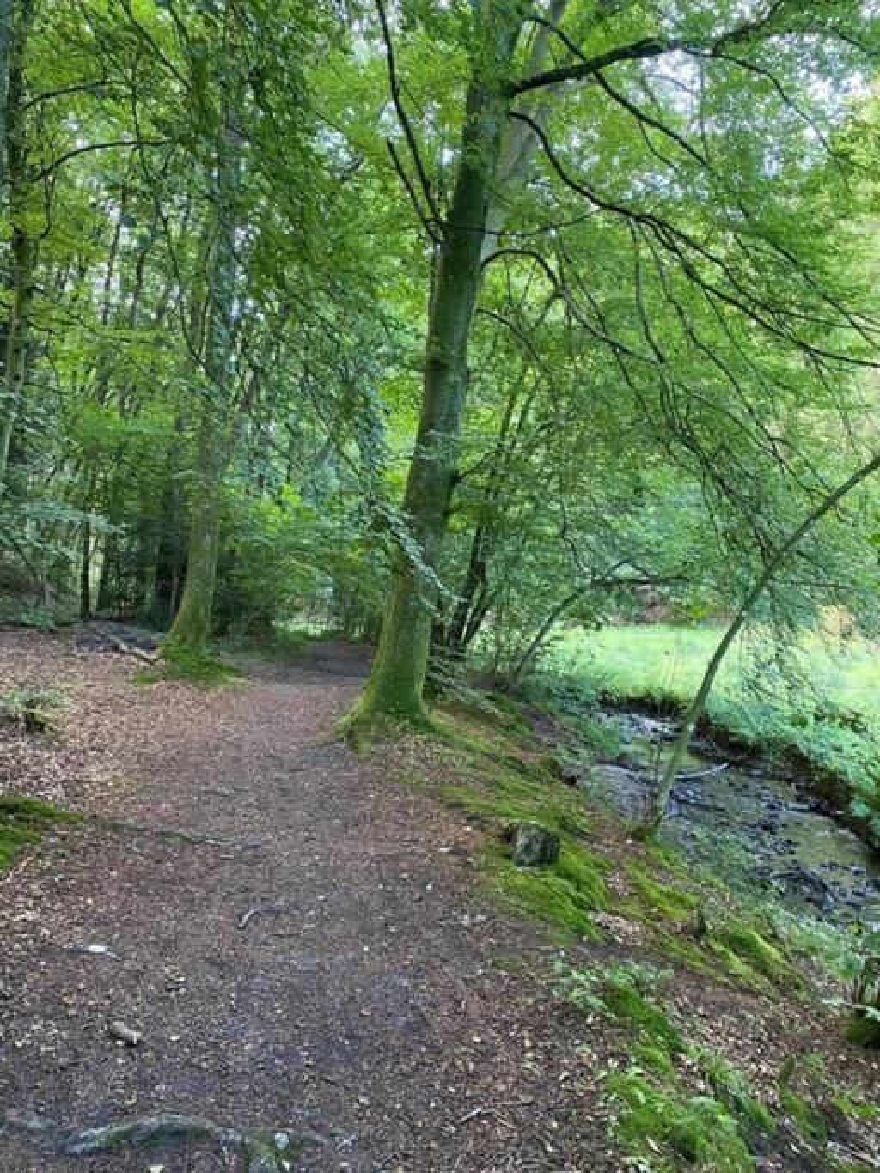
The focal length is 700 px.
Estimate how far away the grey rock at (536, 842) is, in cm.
446.9
